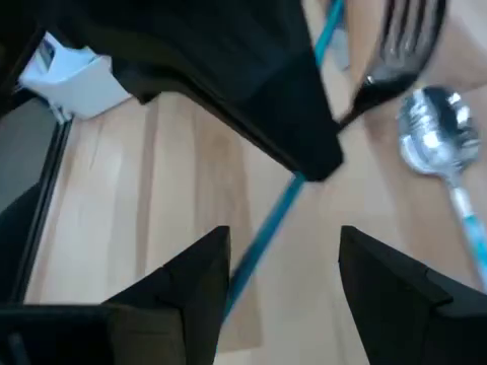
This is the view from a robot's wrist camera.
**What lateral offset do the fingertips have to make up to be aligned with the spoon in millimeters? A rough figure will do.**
right: 84 mm

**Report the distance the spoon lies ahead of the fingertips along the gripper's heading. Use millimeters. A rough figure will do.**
74 mm

